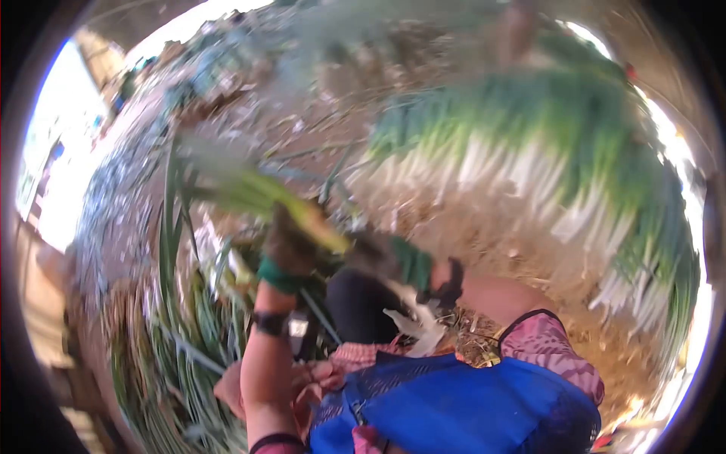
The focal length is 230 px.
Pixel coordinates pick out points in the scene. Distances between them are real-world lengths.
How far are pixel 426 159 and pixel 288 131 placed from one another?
3.125ft

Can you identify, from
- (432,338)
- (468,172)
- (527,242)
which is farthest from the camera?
(468,172)

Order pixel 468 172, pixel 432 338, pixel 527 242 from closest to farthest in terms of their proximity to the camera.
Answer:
1. pixel 432 338
2. pixel 527 242
3. pixel 468 172

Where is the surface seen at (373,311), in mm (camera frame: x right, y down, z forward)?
(12, 168, 480)

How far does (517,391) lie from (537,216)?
575 millimetres

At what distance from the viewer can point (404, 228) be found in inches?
34.76

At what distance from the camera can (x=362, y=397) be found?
0.245m

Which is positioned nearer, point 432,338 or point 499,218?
point 432,338

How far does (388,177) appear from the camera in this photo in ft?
3.129

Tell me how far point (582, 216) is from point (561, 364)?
58.0 centimetres

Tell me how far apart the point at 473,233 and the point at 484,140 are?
13.98 inches

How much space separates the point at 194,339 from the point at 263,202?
626 mm

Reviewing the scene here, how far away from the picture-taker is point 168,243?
284mm

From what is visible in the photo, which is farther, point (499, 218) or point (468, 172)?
point (468, 172)

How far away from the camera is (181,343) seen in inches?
21.17

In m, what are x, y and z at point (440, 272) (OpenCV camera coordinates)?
(0.112, 0.060, 0.340)

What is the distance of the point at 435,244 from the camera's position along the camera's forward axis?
822mm

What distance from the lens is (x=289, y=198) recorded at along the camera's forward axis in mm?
337

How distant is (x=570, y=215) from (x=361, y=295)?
0.647 meters

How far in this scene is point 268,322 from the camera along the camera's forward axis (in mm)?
292

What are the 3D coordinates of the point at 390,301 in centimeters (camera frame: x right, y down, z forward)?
(4.8, 14.9, 48.7)

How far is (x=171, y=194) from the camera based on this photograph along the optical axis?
0.287 metres
